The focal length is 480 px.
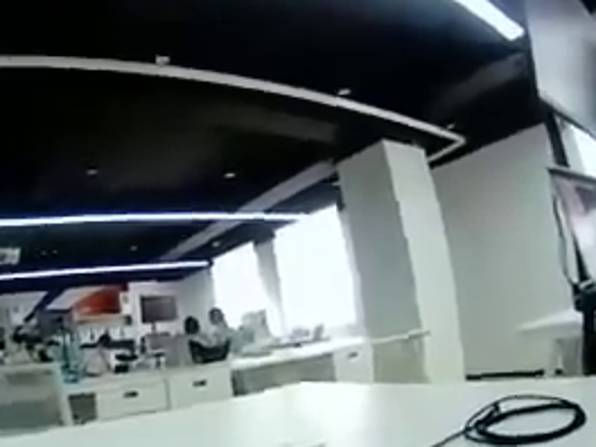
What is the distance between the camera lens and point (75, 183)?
14.230 ft

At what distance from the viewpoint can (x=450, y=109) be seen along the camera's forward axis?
4.64 metres

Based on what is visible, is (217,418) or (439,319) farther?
(439,319)

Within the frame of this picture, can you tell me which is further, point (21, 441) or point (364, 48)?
point (364, 48)

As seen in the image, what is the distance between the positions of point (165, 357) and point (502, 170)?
419.3 centimetres

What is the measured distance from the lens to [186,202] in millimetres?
5511

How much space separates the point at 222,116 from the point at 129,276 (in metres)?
2.70

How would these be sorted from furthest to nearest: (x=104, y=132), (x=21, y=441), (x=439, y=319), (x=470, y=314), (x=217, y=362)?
(x=470, y=314) → (x=439, y=319) → (x=104, y=132) → (x=217, y=362) → (x=21, y=441)

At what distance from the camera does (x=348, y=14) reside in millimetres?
3009

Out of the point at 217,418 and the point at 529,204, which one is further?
the point at 529,204

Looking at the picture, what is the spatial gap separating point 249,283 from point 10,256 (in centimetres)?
298.4

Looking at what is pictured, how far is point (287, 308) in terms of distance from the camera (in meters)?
6.15

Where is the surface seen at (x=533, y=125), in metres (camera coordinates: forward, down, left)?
(4.875, -1.185, -2.737)

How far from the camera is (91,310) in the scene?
5.29 m

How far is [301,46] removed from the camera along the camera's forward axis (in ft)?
10.66

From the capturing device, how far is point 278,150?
4.86 meters

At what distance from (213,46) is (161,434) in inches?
108.54

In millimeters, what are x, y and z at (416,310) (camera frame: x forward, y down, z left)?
(4543, 797, -1190)

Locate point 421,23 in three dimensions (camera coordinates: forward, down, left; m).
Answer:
(3.228, -1.469, -0.978)

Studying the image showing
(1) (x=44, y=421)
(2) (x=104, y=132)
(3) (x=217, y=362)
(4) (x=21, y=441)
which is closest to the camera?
(4) (x=21, y=441)

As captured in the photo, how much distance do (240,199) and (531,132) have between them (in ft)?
11.89

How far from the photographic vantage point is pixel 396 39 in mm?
3379

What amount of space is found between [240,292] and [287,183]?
4.929 feet
